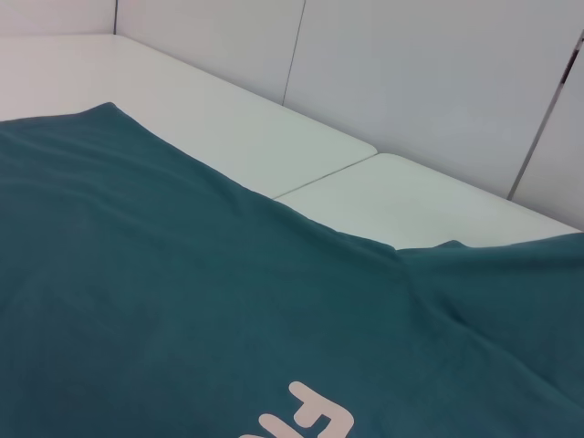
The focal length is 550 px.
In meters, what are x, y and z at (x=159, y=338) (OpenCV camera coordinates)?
(-0.083, 0.076, 0.365)

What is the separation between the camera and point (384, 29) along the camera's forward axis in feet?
2.481

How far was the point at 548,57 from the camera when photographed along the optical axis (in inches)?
25.88

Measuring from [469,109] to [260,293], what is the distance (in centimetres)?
44.2

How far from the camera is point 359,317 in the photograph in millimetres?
428

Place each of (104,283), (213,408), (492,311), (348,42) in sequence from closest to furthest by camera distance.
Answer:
(213,408)
(104,283)
(492,311)
(348,42)

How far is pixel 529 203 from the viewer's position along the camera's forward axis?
2.366 ft

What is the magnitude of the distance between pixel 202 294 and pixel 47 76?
503 mm

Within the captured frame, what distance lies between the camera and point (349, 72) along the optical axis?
31.63 inches

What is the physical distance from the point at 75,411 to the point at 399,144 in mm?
603

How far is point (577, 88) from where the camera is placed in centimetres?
65.1

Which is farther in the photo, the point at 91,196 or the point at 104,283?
the point at 91,196

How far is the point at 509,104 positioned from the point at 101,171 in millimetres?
492

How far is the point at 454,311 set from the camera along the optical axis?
0.461 meters

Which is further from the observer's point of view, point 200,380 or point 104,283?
point 104,283

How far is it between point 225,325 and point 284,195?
237 millimetres

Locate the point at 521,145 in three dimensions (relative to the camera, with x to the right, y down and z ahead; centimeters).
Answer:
(29.6, -9.7, 70.5)

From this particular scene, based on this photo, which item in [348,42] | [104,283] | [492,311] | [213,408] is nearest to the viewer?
[213,408]

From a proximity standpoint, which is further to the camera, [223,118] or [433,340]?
[223,118]

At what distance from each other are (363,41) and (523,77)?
0.714 ft

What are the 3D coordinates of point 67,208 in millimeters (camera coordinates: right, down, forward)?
(-186, -12, 477)

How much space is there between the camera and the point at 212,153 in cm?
65.6

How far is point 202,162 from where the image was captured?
611mm
